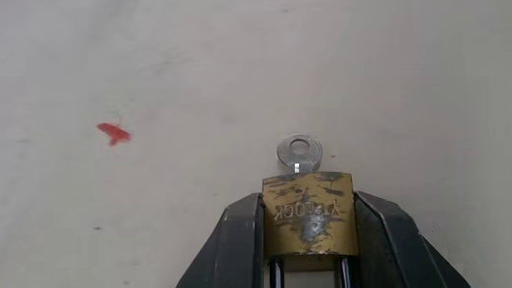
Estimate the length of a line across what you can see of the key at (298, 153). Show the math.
True size ≈ 1.2 cm
Endpoints: (277, 153), (321, 153)
Size in pixels = 321 − 277 = 44 px
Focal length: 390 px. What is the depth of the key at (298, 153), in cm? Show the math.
Distance from the camera = focal length × true size ÷ size in pixels = 390 × 1.2 ÷ 44 = 10.6 cm
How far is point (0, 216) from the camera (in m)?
0.109
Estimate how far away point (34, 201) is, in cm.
11.1
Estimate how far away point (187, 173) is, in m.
0.109
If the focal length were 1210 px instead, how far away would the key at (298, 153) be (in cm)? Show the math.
Distance from the camera = focal length × true size ÷ size in pixels = 1210 × 1.2 ÷ 44 = 33.0 cm
